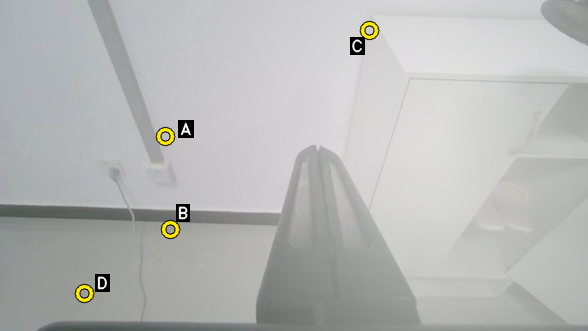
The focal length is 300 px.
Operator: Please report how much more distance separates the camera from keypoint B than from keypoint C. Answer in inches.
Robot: around 18.6 inches
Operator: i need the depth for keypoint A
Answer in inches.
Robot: around 33.4 inches
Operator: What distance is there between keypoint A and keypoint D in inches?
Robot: around 22.6 inches
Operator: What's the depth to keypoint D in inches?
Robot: around 37.3 inches
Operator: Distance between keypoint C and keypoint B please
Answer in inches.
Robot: around 36.0 inches
